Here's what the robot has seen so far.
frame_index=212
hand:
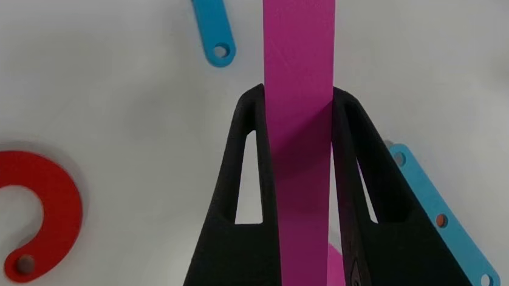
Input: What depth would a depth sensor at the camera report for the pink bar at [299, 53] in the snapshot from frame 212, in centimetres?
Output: 10.8 cm
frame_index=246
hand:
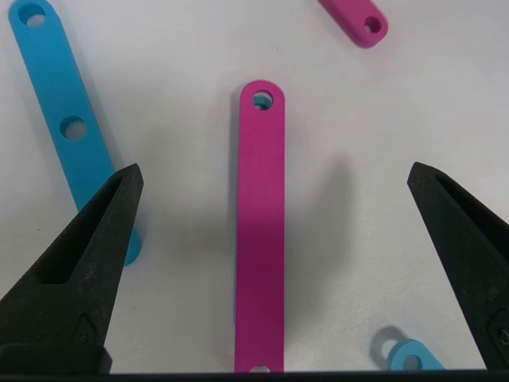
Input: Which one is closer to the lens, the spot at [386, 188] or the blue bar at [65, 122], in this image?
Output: The blue bar at [65, 122]
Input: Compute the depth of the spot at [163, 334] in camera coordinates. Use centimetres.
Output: 14.1 cm
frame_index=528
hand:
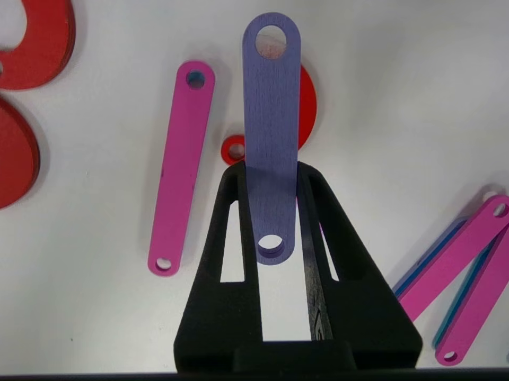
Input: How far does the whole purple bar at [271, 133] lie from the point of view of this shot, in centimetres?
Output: 12.1 cm
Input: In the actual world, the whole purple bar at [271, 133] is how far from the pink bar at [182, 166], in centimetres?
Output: 8.3 cm
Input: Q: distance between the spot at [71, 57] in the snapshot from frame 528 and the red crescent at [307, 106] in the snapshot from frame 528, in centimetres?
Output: 12.9 cm
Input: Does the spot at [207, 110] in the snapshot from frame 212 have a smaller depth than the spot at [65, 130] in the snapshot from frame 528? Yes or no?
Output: No
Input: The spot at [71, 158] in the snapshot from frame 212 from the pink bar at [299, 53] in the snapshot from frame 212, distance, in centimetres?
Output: 16.3 cm
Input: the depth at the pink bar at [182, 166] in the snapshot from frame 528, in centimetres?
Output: 18.9 cm
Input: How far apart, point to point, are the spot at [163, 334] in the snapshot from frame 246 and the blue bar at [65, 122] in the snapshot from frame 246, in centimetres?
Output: 9.8 cm
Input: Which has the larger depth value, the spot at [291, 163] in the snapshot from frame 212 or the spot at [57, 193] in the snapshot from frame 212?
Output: The spot at [57, 193] in the snapshot from frame 212
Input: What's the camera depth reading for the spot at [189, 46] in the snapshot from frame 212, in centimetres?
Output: 24.2 cm
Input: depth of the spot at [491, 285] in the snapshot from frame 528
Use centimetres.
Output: 22.5 cm
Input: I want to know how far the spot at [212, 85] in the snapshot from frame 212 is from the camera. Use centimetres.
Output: 24.1 cm
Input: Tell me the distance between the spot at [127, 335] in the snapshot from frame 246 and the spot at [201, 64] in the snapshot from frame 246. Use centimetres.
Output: 12.4 cm
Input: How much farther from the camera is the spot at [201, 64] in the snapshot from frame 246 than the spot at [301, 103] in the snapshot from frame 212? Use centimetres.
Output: 4.8 cm
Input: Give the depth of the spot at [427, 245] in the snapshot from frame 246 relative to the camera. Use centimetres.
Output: 16.7 cm
